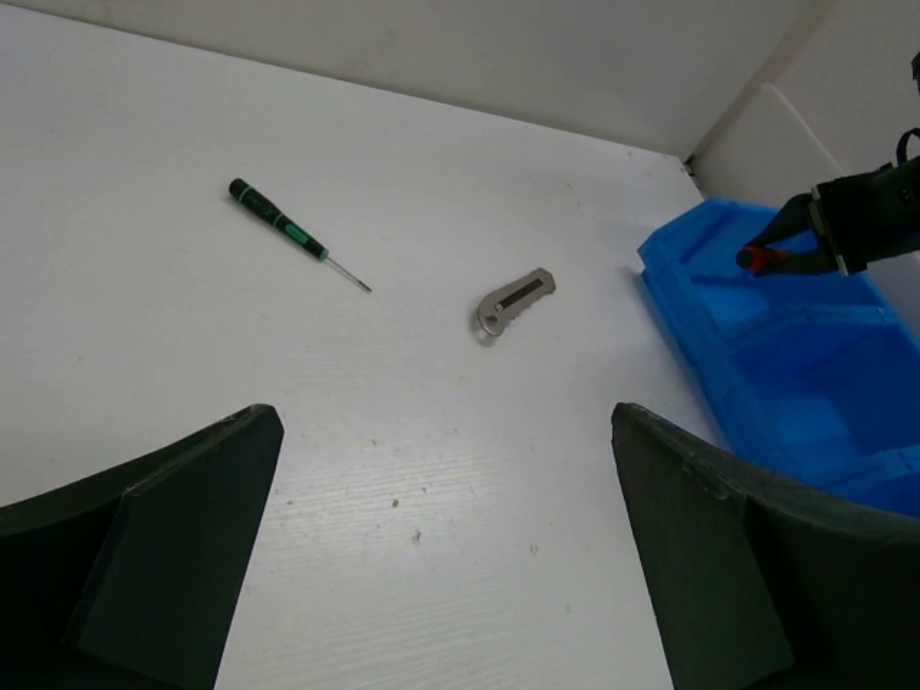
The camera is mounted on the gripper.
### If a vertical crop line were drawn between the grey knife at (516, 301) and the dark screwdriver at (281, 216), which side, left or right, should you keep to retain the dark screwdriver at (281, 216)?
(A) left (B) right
(A) left

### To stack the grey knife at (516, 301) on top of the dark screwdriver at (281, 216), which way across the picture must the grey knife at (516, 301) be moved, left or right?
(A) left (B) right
(A) left

